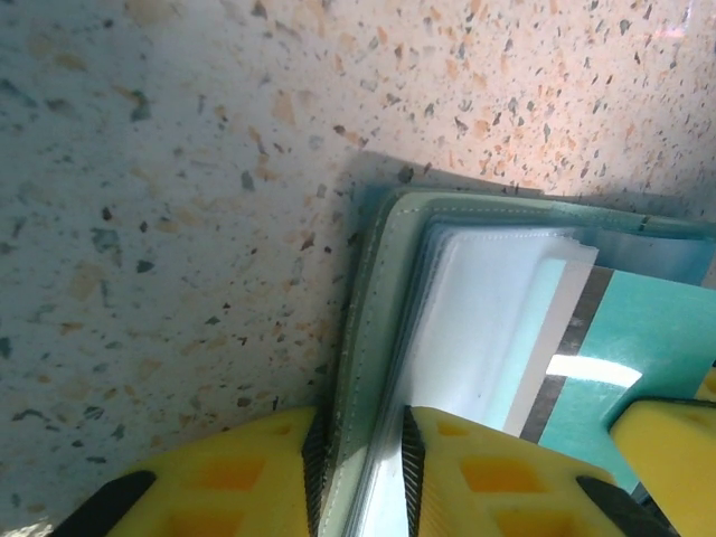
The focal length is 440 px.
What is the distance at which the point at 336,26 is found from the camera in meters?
0.064

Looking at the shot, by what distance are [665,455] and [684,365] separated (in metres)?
0.026

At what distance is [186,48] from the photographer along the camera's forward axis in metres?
0.054

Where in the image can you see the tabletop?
(168,224)

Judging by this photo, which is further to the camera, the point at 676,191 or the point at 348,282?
the point at 676,191

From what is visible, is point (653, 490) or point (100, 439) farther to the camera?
point (653, 490)

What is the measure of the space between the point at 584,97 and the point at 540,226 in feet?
0.113

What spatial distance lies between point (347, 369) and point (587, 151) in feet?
0.280

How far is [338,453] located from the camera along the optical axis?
0.092m

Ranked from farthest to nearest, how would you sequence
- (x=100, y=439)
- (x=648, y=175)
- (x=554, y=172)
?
(x=648, y=175) → (x=554, y=172) → (x=100, y=439)

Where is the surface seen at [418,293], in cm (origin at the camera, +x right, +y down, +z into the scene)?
(1.2, 0.5, 8.3)

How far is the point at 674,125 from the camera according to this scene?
136mm

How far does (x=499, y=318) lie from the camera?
102 mm

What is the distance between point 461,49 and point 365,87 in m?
0.022

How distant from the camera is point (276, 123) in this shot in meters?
0.065

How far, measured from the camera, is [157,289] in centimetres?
6.3

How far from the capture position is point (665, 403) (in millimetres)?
120

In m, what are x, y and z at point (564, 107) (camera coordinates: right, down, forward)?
(0.049, -0.038, 0.102)
